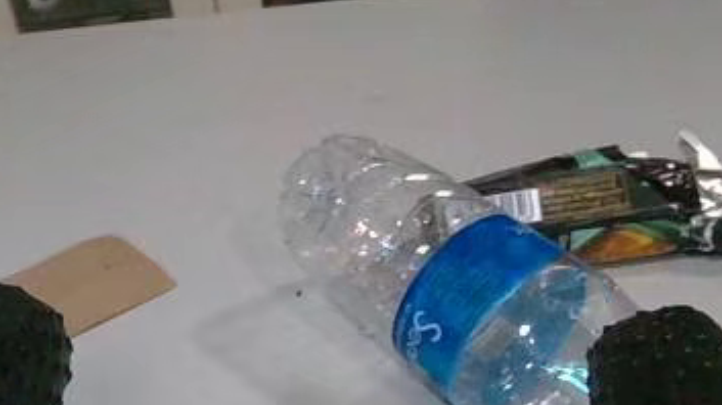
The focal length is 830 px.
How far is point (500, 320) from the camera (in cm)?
20.2
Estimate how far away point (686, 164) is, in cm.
27.3
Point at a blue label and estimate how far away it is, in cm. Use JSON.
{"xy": [495, 254], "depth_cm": 20.7}
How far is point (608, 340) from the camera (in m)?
0.102
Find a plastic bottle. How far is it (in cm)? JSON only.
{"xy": [487, 309], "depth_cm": 20.1}
